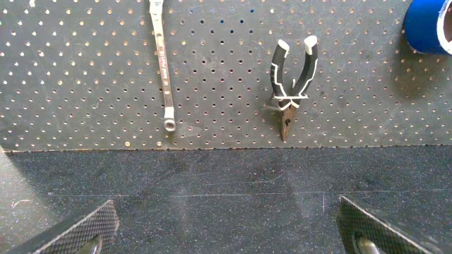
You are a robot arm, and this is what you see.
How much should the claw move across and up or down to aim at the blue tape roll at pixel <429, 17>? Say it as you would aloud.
right by two hundred thirty-three millimetres, up by seventy-one millimetres
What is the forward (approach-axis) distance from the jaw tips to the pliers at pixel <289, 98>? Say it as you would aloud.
two hundred twenty-nine millimetres
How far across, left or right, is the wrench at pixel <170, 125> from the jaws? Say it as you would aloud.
left by ninety-seven millimetres
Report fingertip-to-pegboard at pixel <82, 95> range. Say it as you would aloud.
three hundred twenty-seven millimetres
